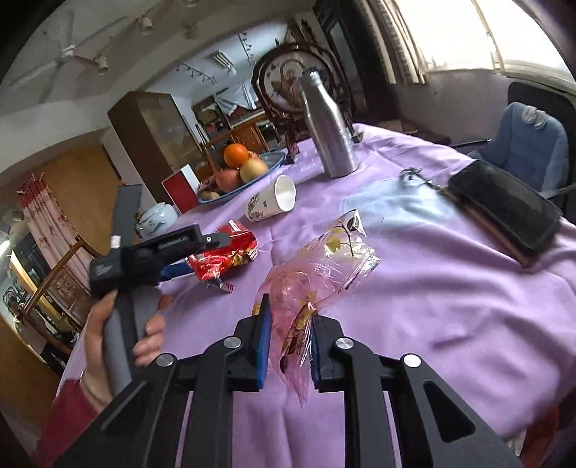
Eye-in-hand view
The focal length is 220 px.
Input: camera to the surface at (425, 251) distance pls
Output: 193 mm
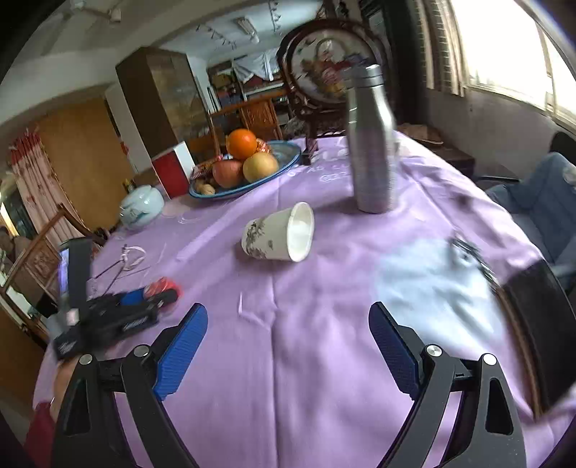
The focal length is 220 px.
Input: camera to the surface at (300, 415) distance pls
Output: 143 mm
